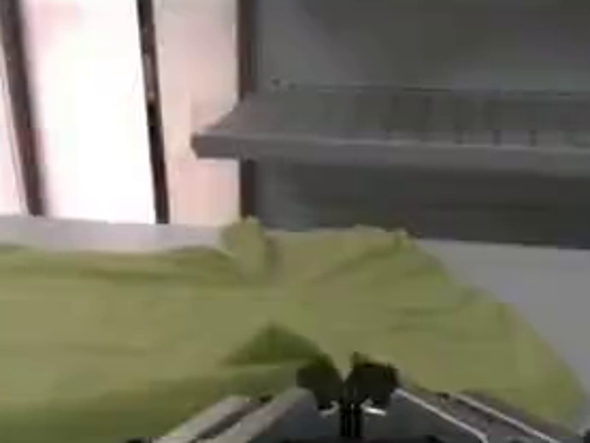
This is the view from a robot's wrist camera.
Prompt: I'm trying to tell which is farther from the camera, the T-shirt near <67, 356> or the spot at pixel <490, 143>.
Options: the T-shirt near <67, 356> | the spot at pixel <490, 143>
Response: the spot at pixel <490, 143>

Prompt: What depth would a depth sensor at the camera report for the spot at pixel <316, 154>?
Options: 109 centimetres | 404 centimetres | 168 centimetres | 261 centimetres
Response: 109 centimetres

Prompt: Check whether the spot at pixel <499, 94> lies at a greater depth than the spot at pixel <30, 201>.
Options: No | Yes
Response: No

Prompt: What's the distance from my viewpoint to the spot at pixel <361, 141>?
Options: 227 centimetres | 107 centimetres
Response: 107 centimetres

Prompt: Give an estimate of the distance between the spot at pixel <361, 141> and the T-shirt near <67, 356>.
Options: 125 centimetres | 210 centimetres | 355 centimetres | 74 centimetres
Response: 74 centimetres

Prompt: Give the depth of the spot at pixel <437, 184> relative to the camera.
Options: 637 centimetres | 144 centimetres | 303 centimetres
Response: 144 centimetres

